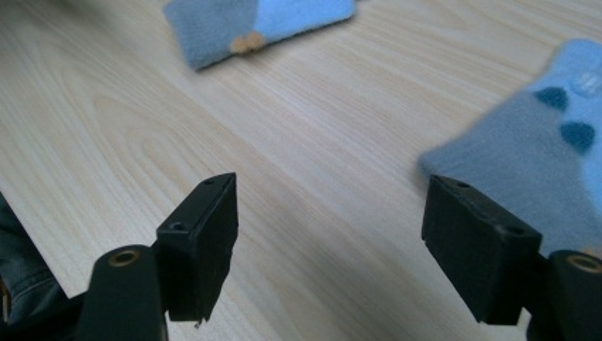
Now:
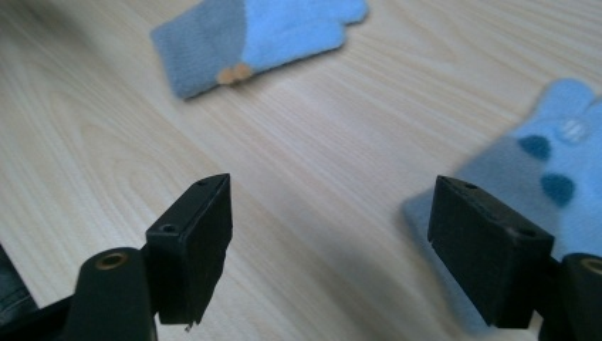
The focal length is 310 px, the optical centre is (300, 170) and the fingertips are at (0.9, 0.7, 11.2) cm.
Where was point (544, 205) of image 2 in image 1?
[564, 152]
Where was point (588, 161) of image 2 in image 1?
out of view
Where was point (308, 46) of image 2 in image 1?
[319, 16]
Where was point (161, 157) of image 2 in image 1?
[173, 124]
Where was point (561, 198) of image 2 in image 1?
[582, 143]
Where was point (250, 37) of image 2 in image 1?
[262, 9]
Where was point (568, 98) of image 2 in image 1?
[582, 56]
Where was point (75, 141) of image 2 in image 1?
[88, 112]
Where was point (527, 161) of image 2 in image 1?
[544, 111]
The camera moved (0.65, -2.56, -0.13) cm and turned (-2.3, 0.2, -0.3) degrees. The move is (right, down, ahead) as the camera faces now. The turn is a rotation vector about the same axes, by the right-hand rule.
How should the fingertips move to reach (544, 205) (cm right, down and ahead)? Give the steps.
Same point in image 1: (564, 152)
Lens distortion: small
Without the rotation = (564, 152) rotated by (2.3, -0.2, 0.3) degrees = (563, 141)
Disparity in y = 141 − 205 = -64 px
Pixels from centre = 141 − 170 = -29 px
Depth = (focal length × move down − pixels from centre × move ahead) ÷ disparity = (310 × (-2.56) − (-29) × (-0.13)) ÷ (-64) = (-793.6 − 3.77) ÷ (-64) = -797.37 ÷ (-64) = 12.5 cm
Right of the camera ≈ 10.0 cm
Down from the camera ≈ 1.4 cm
Offset = (right, down, depth) − fingertips = (10.0, 1.4, 12.5) − (0.9, 0.7, 11.2) = (9.1, 0.7, 1.3) cm
Is that point where the fingertips would close? no
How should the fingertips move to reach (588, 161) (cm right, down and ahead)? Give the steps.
Same point in image 1: out of view, so can't triangulate
Depth by eye ≈ 12.6 cm
Right of the camera = (x − centre x) × depth ÷ focal length = (588 − 300) × 12.6 ÷ 310 = 11.7 cm
Down from the camera = (y − centre y) × depth ÷ focal length = (161 − 170) × 12.6 ÷ 310 = -0.4 cm
Offset = (right, down, depth) − fingertips = (11.7, -0.4, 12.6) − (0.9, 0.7, 11.2) = (10.8, -1.1, 1.4) cm
Is that point where the fingertips would close? no
